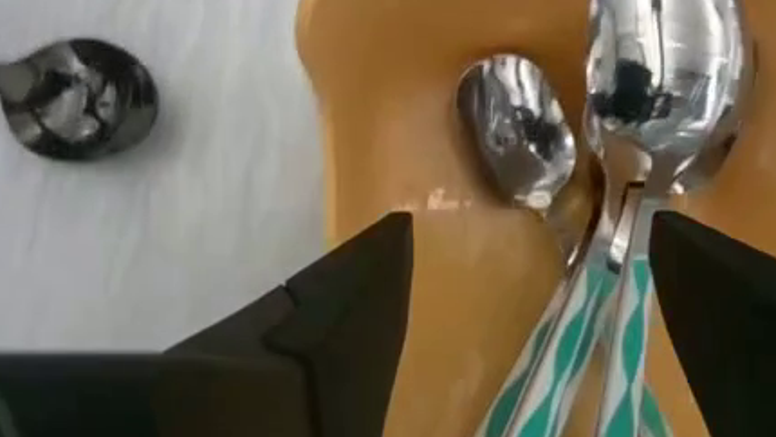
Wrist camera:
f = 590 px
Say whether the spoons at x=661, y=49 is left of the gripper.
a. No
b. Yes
a
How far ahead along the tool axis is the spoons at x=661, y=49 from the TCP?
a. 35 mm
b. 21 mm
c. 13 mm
a
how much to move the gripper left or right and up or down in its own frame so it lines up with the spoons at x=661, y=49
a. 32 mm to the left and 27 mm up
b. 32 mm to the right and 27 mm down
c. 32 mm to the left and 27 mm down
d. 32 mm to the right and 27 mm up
d
